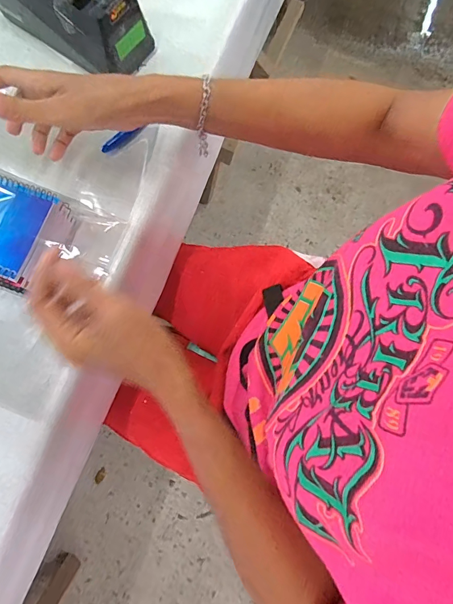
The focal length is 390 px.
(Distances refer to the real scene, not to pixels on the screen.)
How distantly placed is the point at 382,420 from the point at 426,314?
64 millimetres

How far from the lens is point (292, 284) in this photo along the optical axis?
1.725 ft

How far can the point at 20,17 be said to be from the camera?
407 millimetres

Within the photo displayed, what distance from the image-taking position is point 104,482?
43.19 inches

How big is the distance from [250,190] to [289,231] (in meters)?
0.187

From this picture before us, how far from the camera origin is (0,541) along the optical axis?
0.361 meters

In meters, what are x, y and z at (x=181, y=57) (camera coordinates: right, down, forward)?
(-0.055, -0.303, 0.440)

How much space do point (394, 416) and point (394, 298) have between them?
78mm

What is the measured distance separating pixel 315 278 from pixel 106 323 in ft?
0.613

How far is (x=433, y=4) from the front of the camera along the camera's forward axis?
1.303 m

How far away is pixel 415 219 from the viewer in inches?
9.81

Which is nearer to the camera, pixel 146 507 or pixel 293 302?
pixel 293 302

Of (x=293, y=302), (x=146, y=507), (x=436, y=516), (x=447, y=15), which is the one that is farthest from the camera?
(x=447, y=15)

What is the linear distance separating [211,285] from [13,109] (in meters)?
0.329

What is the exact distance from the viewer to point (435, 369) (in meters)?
0.202

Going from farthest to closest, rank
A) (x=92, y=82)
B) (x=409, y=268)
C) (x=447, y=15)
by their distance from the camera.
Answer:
(x=447, y=15) > (x=92, y=82) > (x=409, y=268)

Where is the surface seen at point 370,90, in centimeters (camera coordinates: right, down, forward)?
(12.2, -18.1, 31.9)

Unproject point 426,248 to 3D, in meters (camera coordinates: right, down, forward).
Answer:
(0.120, -0.035, 0.244)

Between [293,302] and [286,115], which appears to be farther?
[293,302]

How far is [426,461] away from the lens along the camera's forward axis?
190mm

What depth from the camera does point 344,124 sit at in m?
0.328

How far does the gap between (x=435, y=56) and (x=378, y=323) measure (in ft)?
4.778
